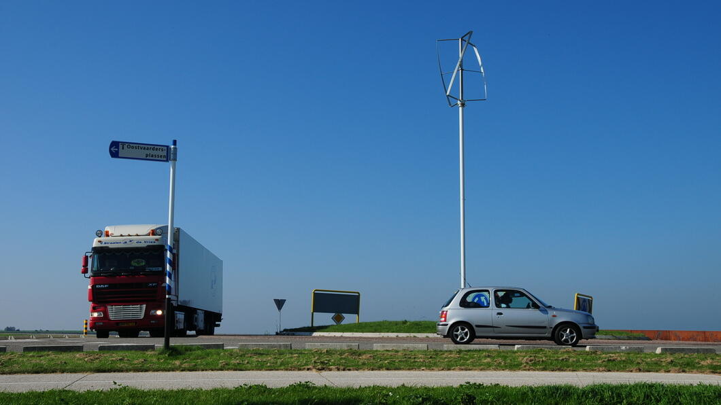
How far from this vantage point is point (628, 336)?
27688 mm

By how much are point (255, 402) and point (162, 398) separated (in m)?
1.19

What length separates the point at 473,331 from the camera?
19453 mm

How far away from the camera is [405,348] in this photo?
17219 mm

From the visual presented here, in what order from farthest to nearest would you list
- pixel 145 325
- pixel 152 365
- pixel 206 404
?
pixel 145 325, pixel 152 365, pixel 206 404

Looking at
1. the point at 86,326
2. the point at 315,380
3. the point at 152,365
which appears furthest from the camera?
the point at 86,326

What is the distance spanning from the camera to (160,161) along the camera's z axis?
17.2m

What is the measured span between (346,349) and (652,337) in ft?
64.5

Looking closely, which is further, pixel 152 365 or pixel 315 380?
pixel 152 365

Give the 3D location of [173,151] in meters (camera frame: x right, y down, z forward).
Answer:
(-4.49, -1.22, 17.28)

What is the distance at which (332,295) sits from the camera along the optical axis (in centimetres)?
3100

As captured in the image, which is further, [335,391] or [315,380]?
[315,380]

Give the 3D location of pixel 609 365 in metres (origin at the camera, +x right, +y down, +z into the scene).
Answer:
(4.40, 2.90, 12.73)

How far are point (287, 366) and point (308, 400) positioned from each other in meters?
4.42

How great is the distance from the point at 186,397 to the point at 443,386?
3.30 meters

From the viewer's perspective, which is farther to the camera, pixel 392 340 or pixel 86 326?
pixel 86 326

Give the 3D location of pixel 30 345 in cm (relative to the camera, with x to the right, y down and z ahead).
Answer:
(-830, 360, 1809)

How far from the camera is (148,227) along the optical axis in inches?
960

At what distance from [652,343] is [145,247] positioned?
16788 millimetres

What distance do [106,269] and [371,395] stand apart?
57.3 feet

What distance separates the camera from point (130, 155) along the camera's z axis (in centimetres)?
1709

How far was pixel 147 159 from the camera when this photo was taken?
675 inches

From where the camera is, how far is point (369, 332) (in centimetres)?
2791
